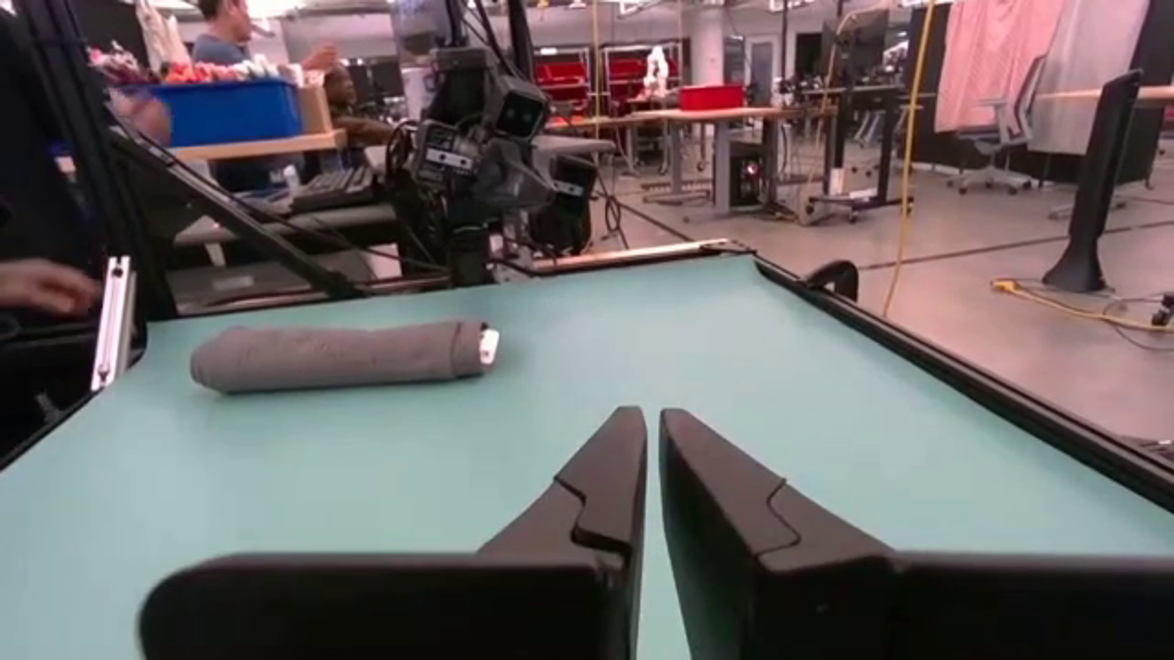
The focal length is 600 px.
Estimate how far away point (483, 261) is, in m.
0.730
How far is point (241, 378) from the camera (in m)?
0.479
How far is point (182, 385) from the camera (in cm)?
50.3
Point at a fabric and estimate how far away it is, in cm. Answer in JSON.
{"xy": [254, 358], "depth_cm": 48.2}
